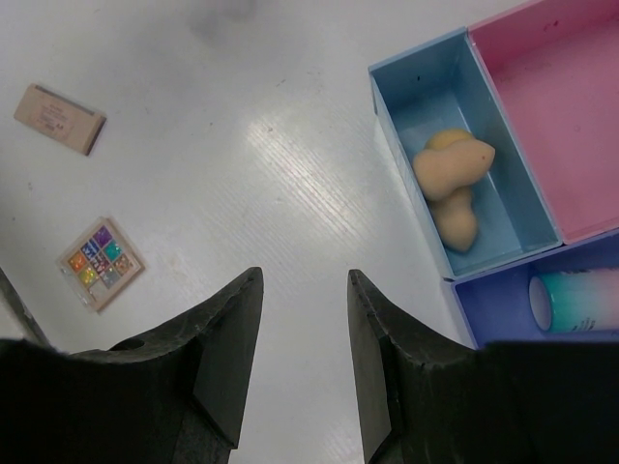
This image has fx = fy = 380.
Tell me the distance from the camera to the pink-and-blue tray at (571, 116). Measure in centimetres.

31.5 centimeters

Tell me the distance from the camera to the pink palette at (60, 118). Measure in centimetres.

40.9 centimeters

Tell me the distance from the camera to the multicolour palette at (100, 263). Measure in centimetres.

39.0 centimeters

Tell me the distance from the camera to the white-and-teal bottle at (575, 300). Measure in centimetres.

26.0 centimeters

Tell me the distance from the camera to the spot at pixel (565, 217). Measure in centimetres.

30.7 centimeters

Tell me the distance from the camera to the spot at pixel (397, 361). Measure in centimetres.

6.5 centimeters

In this image, which is closer: the spot at pixel (375, 369) or the spot at pixel (279, 218)?

The spot at pixel (375, 369)

